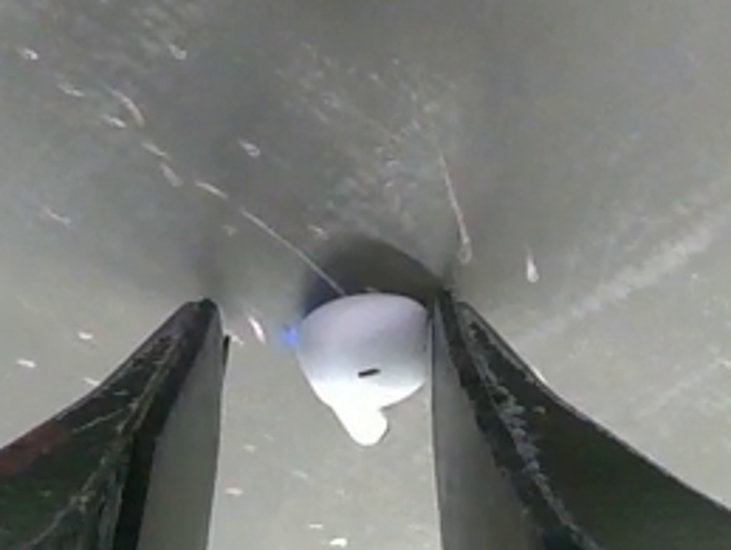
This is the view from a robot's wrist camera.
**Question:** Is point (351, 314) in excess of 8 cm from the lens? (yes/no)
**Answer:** yes

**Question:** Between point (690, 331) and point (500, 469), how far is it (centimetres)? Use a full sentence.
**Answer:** The distance from point (500, 469) to point (690, 331) is 7.1 cm.

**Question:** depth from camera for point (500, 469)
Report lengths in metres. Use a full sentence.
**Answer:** From the viewpoint of this photo, point (500, 469) is 0.091 m away.

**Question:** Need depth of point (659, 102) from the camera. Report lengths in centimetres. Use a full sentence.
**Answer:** From where the picture was taken, point (659, 102) is about 12.5 cm away.

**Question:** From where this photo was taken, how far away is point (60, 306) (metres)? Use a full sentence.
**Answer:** Along the camera's viewing axis, point (60, 306) is 0.158 m out.

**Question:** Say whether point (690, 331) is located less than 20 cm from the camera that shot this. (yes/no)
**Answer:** yes

